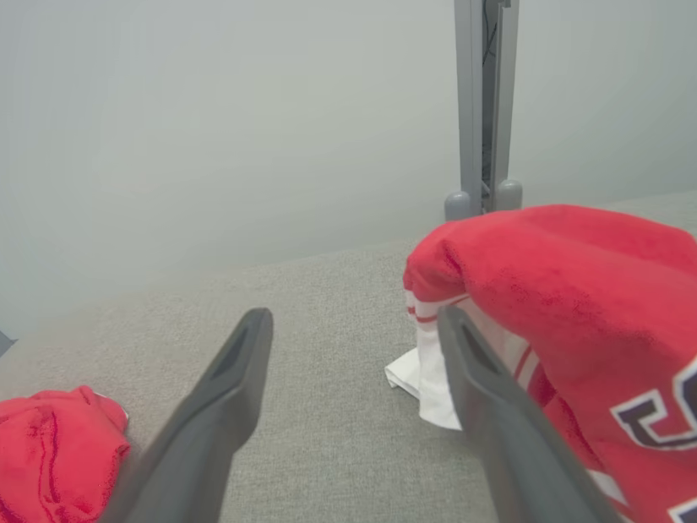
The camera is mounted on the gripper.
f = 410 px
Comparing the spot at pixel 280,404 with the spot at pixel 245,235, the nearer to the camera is the spot at pixel 280,404.
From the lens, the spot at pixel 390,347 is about 10 inches away.
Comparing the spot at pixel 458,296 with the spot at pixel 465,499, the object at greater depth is the spot at pixel 465,499.
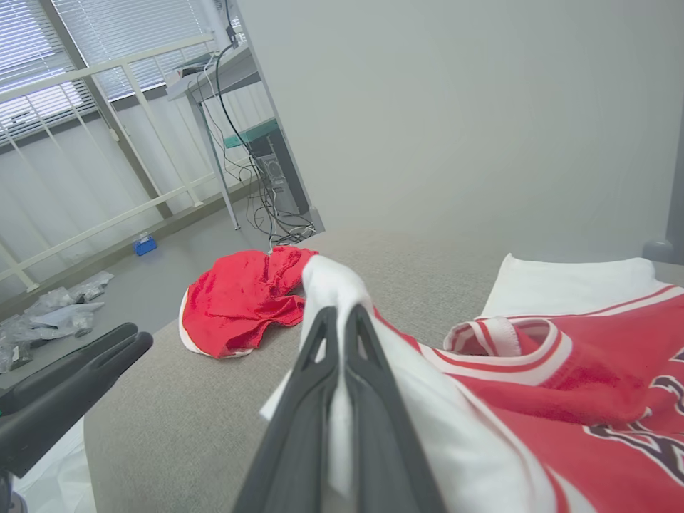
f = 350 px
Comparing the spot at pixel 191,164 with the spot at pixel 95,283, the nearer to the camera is the spot at pixel 95,283.
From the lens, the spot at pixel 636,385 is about 8 inches away.
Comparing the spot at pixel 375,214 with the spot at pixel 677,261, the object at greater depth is the spot at pixel 375,214.
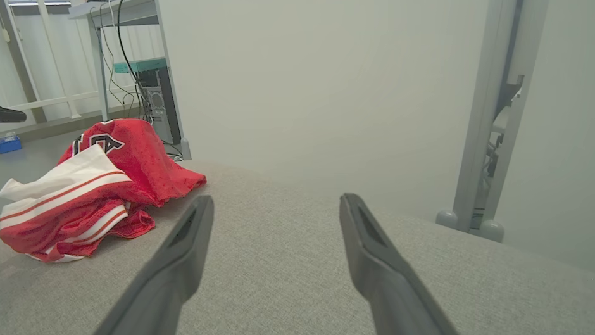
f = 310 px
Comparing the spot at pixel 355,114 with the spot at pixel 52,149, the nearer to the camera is the spot at pixel 355,114.
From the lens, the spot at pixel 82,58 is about 99 inches away.
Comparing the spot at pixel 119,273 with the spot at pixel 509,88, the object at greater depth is the spot at pixel 509,88.
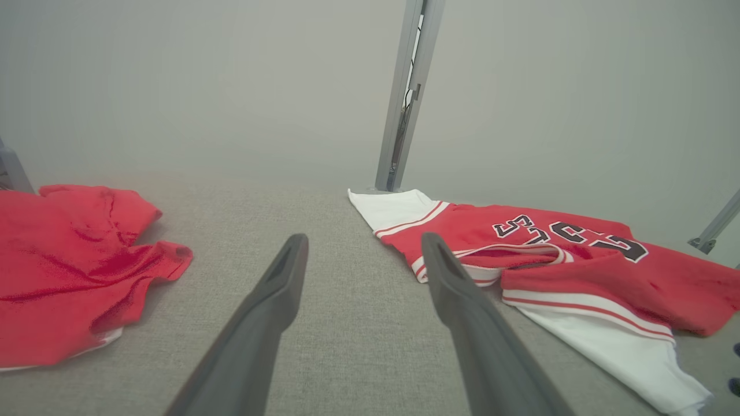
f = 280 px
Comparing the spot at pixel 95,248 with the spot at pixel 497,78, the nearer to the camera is the spot at pixel 95,248.
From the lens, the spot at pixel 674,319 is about 10 inches away.
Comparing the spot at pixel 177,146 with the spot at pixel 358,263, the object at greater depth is the spot at pixel 177,146.
